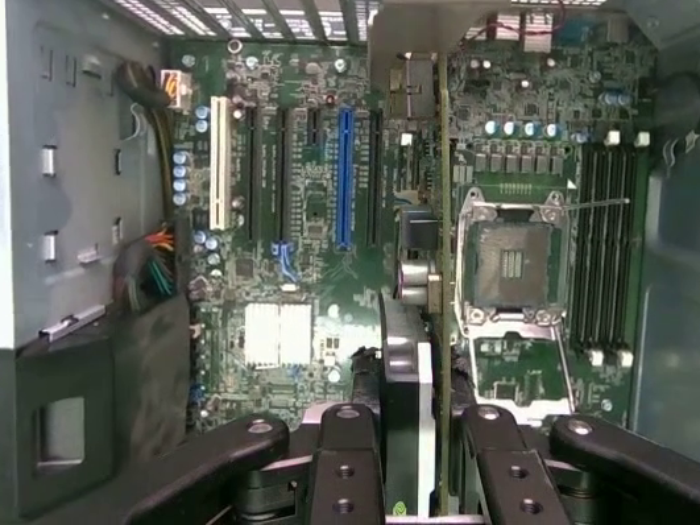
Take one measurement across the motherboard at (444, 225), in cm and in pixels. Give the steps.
True size ≈ 30.7 cm
Opposite edges: (190, 230), (641, 222)
Size in the image = sqrt((641 - 190)^2 + (230 - 222)^2) = 451 px
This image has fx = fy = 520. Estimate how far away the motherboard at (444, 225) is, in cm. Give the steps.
Distance = focal length * true size / size in the image = 520 * 30.7 / 451 = 35.4 cm
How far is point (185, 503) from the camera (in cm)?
8.2
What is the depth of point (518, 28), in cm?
31.5
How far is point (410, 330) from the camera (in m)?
0.138
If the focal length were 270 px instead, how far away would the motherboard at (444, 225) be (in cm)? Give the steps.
Distance = focal length * true size / size in the image = 270 * 30.7 / 451 = 18.4 cm
